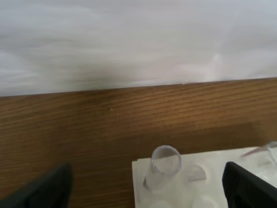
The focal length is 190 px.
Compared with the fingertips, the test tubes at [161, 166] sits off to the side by 10 mm right.
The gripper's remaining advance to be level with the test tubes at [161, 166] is 37 mm.
